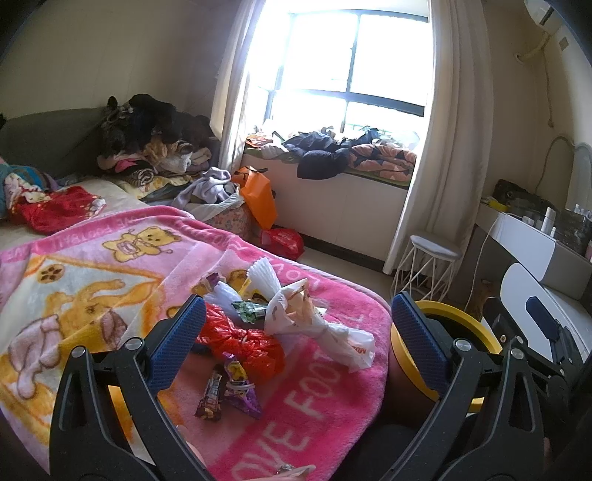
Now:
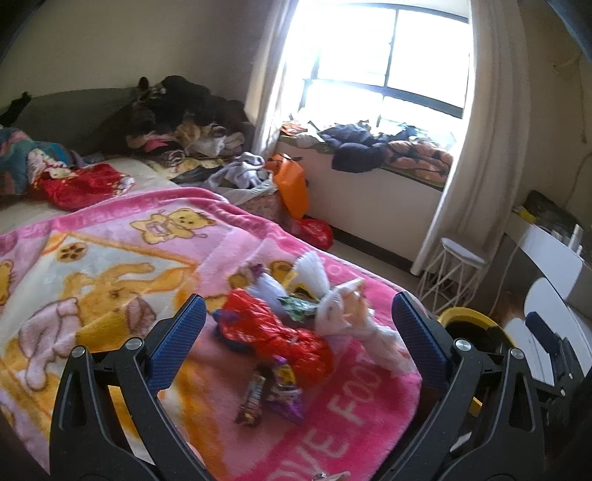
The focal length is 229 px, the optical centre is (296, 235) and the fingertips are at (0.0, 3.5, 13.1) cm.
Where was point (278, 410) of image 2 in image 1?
[236, 405]
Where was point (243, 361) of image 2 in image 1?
[203, 361]
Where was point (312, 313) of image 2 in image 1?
[262, 314]
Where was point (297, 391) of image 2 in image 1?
[249, 386]
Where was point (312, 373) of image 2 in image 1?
[262, 368]
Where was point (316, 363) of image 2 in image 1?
[264, 359]
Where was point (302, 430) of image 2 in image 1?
[262, 424]
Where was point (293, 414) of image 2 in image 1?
[250, 409]
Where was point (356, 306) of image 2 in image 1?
[302, 305]
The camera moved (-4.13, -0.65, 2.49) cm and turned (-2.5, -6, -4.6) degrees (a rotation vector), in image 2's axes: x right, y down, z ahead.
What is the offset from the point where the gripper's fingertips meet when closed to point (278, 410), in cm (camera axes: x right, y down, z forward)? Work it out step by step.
Same point in image 1: (236, 405)
Lens distortion: too large to triangulate
Depth: about 18.8 cm
Right of the camera: about -1.9 cm
Down from the camera: about 18.3 cm
From the fingertips = (right, down, depth) - fingertips = (-1.9, 18.3, 18.8) - (0.0, 3.5, 13.1) = (-1.9, 14.8, 5.7) cm
Between the fingers? no
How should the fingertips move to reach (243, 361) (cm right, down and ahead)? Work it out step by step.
Same point in image 1: (203, 361)
Lens distortion: too large to triangulate
Depth: about 23.6 cm
Right of the camera: about -6.3 cm
Down from the camera: about 14.9 cm
From the fingertips = (right, down, depth) - fingertips = (-6.3, 14.9, 23.6) - (0.0, 3.5, 13.1) = (-6.3, 11.4, 10.5) cm
Between the fingers? no
